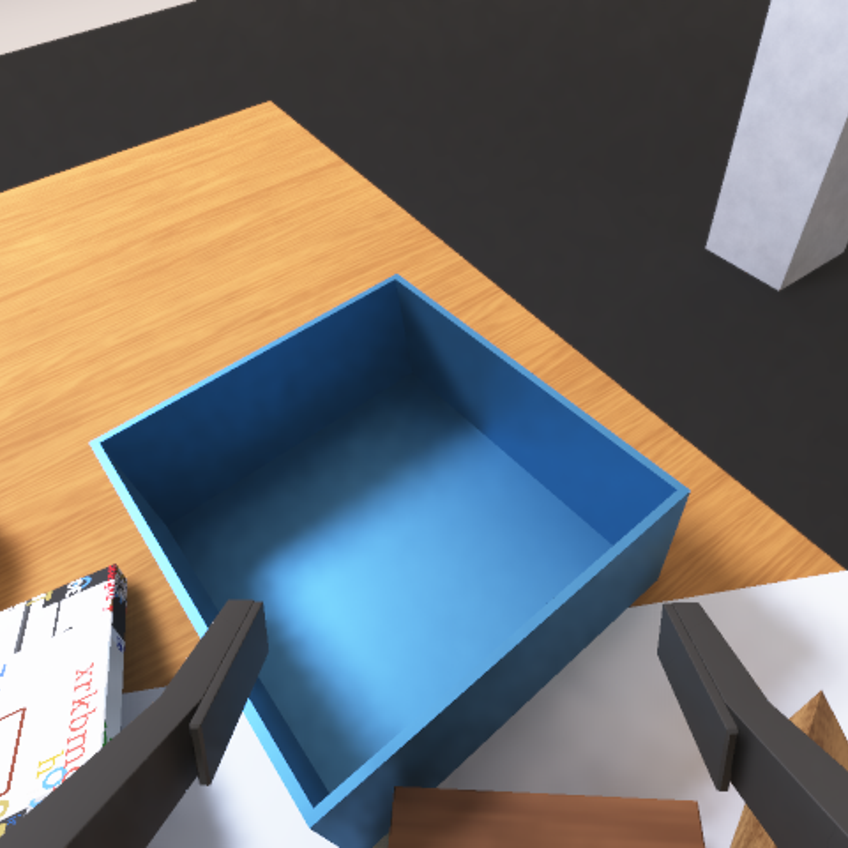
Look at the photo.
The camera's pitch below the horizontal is 49°.
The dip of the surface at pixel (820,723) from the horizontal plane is 53°.
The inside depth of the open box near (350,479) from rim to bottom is 0.06 m.
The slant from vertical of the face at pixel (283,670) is 90°.
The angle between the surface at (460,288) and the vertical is 90°.
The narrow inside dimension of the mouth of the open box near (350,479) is 0.14 m.
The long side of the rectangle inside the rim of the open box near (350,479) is 0.15 m.
